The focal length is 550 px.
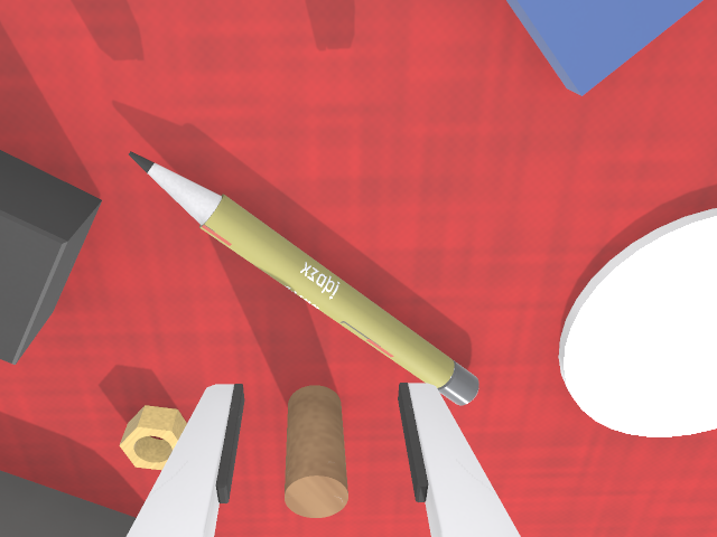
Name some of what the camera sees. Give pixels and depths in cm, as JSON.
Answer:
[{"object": "marker", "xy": [315, 283], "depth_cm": 15.0}, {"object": "cylinder", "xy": [315, 453], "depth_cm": 15.7}, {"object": "nut", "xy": [152, 446], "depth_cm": 18.6}, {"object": "coaster", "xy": [686, 326], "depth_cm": 17.7}]

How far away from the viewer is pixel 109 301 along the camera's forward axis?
0.160 meters

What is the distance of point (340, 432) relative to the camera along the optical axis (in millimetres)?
170

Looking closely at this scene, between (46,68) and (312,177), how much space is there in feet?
0.229

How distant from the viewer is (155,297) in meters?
0.160

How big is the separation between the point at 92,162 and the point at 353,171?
69 mm

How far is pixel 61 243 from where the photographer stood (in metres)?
0.121

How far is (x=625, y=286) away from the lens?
16.8cm

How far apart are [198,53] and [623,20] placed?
97mm

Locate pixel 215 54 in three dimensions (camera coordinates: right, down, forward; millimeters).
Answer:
(-34, -51, 129)

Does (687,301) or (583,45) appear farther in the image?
(687,301)

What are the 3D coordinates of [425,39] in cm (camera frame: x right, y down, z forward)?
(1.6, -5.5, 13.2)

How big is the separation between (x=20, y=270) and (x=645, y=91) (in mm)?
159

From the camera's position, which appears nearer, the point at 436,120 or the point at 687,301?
the point at 436,120

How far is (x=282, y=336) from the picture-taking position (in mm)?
171

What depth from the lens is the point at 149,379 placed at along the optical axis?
0.176 metres

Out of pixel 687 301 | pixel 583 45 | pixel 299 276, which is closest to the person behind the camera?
pixel 583 45

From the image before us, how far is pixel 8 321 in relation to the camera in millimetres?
130
